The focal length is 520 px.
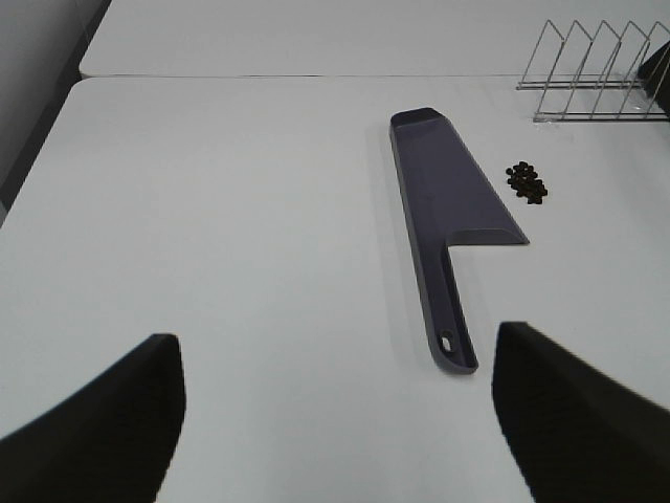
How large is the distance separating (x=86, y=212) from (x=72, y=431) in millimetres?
414

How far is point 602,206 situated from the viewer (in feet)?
1.582

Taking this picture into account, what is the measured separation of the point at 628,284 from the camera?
42.4 centimetres

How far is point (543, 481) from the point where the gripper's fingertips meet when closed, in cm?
4.8

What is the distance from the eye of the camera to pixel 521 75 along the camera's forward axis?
631 millimetres

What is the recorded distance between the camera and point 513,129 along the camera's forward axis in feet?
1.826

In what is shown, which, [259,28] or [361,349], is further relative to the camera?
[259,28]

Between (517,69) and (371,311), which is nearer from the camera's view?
(371,311)

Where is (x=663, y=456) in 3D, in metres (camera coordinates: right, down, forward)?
(0.043, 0.029, 0.067)

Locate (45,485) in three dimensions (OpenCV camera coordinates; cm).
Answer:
(-3.6, 3.2, 6.5)

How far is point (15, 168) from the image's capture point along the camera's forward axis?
57.4 centimetres

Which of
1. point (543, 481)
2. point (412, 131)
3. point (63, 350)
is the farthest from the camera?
point (412, 131)

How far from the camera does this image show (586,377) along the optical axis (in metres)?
0.091

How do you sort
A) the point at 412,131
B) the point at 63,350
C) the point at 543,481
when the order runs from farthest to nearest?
1. the point at 412,131
2. the point at 63,350
3. the point at 543,481

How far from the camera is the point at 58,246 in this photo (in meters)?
0.424

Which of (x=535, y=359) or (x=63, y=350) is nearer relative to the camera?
(x=535, y=359)

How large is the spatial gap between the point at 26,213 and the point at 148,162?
4.34 inches

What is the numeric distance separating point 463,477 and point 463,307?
124 millimetres

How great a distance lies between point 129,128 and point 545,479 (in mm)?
517

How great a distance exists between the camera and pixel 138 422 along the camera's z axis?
0.095 m

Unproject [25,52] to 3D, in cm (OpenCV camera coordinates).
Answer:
(-35.8, -20.4, 60.6)

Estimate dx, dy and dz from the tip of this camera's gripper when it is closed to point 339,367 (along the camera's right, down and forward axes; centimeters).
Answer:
(0.5, 6.6, 24.2)

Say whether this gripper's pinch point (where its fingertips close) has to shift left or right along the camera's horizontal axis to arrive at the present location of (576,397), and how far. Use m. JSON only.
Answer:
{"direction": "right", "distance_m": 0.040}

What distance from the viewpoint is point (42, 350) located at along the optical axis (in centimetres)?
36.4

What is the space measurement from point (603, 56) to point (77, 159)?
63.6 cm

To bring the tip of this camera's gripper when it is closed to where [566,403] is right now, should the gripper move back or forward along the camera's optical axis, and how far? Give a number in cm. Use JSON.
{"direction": "back", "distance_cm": 3.2}
